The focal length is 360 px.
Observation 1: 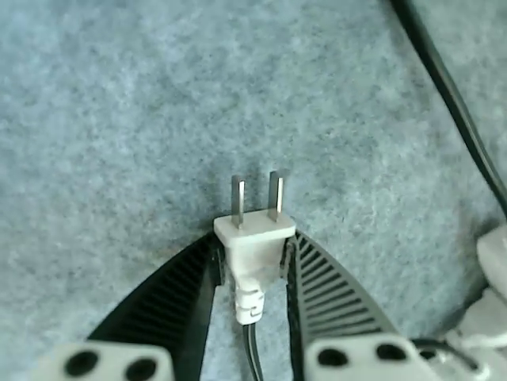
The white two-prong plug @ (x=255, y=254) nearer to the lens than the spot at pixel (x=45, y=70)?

No

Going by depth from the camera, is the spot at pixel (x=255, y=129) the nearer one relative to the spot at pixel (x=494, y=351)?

Yes

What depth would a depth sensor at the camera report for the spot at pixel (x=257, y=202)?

118 mm

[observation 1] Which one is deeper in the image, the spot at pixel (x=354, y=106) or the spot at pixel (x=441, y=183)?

The spot at pixel (x=441, y=183)

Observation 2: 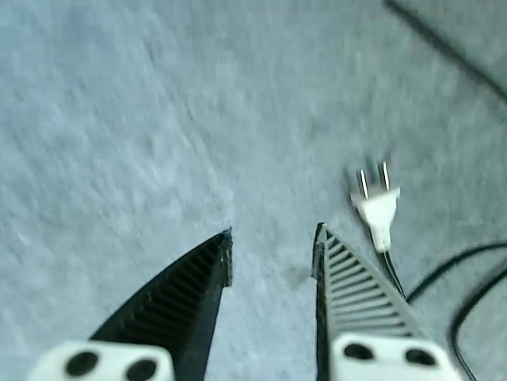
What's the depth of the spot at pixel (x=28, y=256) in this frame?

194 mm

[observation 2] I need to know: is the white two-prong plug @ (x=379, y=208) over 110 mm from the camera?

Yes

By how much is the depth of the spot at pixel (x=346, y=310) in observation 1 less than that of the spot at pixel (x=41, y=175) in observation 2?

89 mm

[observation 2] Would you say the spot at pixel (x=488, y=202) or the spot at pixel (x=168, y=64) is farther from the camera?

The spot at pixel (x=488, y=202)

